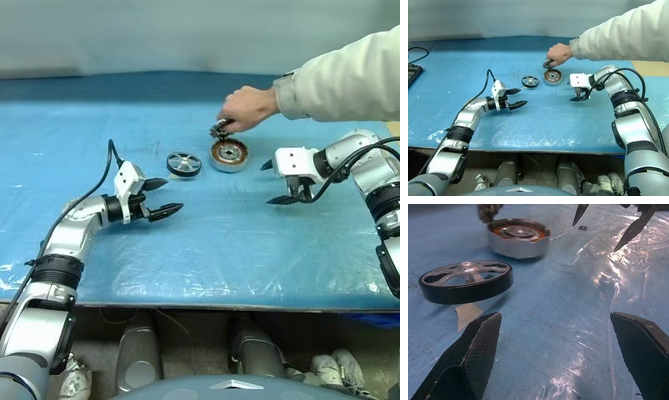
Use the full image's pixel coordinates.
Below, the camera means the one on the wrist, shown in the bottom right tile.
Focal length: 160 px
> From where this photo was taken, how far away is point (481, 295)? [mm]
129 mm.
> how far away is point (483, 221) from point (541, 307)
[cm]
16.7 cm.
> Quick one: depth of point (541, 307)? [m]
0.164 m.
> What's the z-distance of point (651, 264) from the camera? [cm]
26.4 cm.
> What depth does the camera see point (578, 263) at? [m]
0.241 m.
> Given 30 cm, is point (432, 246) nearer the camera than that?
Yes.
